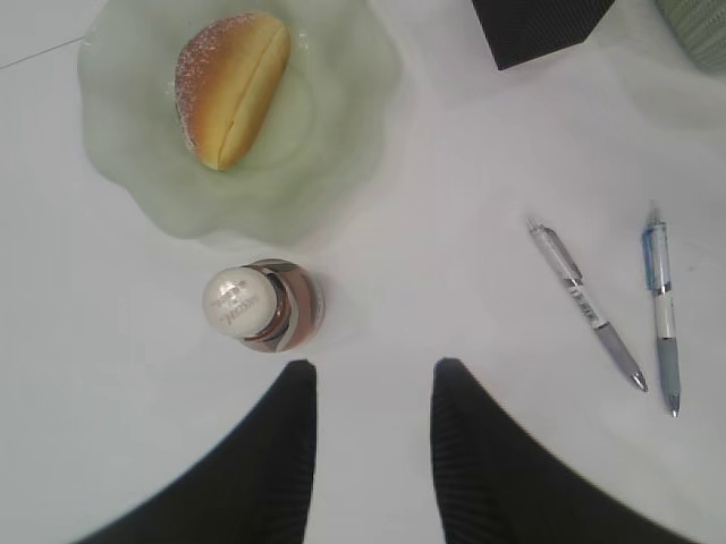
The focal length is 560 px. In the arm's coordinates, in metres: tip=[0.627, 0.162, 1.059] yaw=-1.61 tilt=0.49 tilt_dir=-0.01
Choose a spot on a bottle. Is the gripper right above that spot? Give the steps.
Bottle: at (266, 303)
Where the gripper would land: (373, 344)
Gap right in the image ≈ -0.049 m
Gap up in the image ≈ 0.024 m
Image right, in the arm's axes = (cos(yaw), sin(yaw)) = (cos(-1.61), sin(-1.61)) = (-0.039, -0.999)
Image up, in the arm's axes = (-sin(yaw), cos(yaw)) = (0.999, -0.039)
Move = gap right * image right + gap up * image up = -0.049 * (-0.039, -0.999) + 0.024 * (0.999, -0.039) = (0.026, 0.048) m
Target = tip + move = (0.627, 0.162) + (0.026, 0.048) = (0.653, 0.210) m
Distance to move = sqrt(0.026^2 + 0.048^2) = 0.055 m
Lined up (within 0.02 m)? 0.055 >= 0.02, so no
